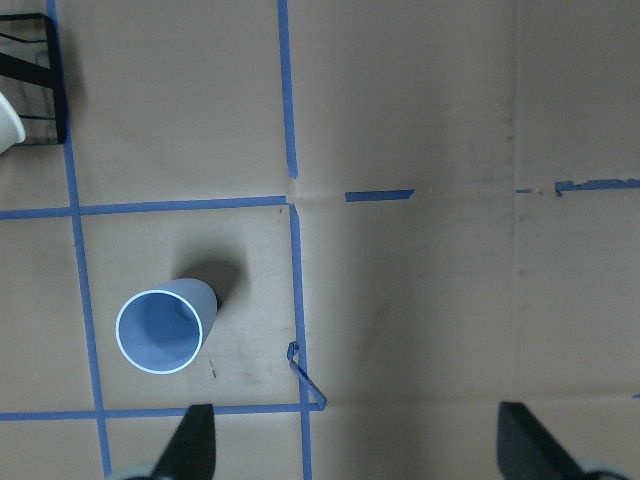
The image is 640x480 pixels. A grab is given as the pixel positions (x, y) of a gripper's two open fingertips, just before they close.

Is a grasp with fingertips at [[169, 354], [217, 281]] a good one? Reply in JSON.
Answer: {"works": false, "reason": "finger_hits_object"}

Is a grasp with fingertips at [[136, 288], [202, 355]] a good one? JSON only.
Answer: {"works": true}

